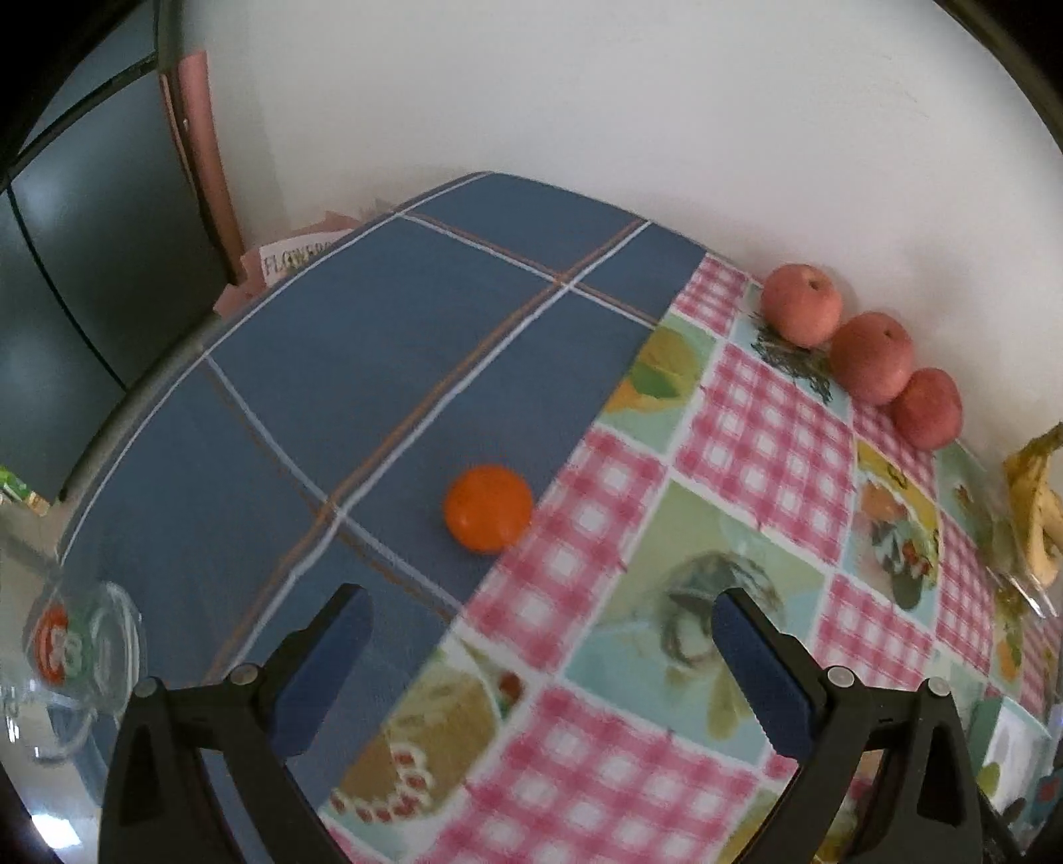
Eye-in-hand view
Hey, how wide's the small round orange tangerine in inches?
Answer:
Around 1.4 in
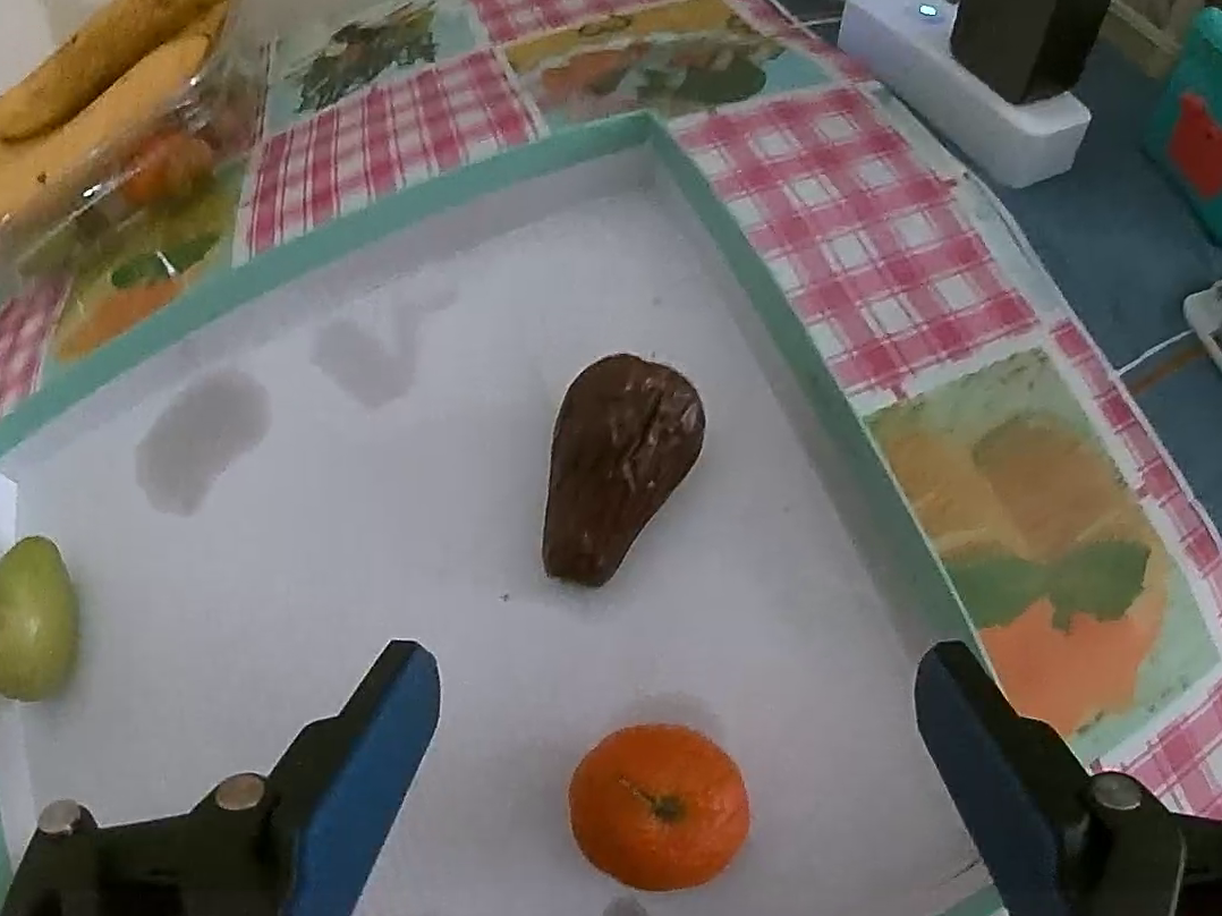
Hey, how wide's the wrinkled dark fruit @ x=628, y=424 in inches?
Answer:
Around 1.2 in
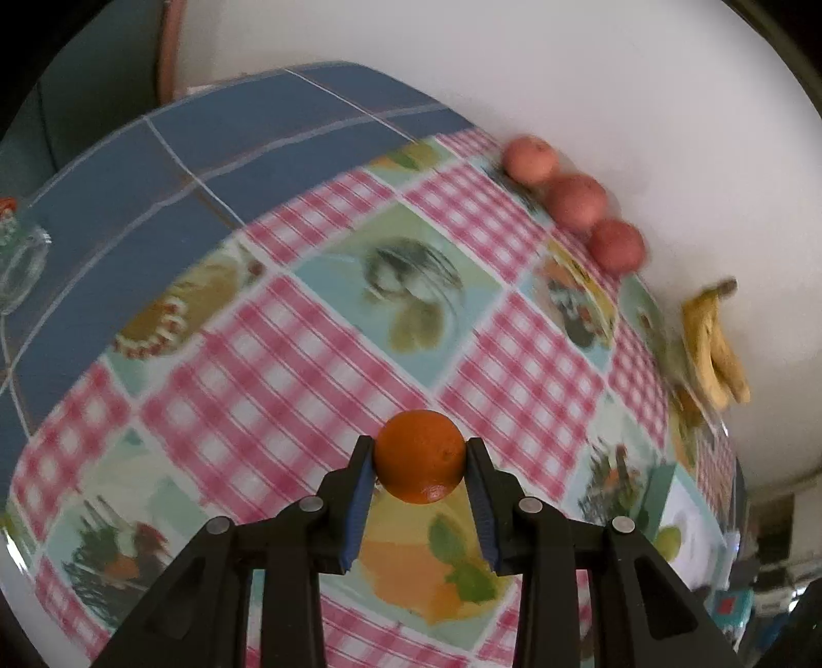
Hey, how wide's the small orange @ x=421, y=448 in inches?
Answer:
Around 1.2 in
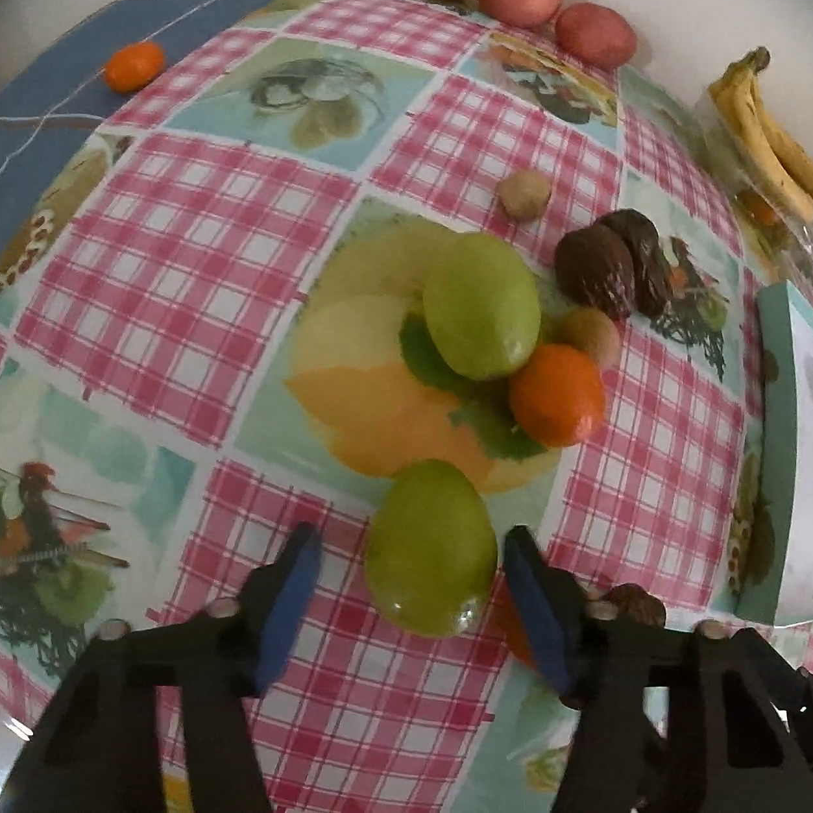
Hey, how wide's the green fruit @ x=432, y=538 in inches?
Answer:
Around 1.5 in
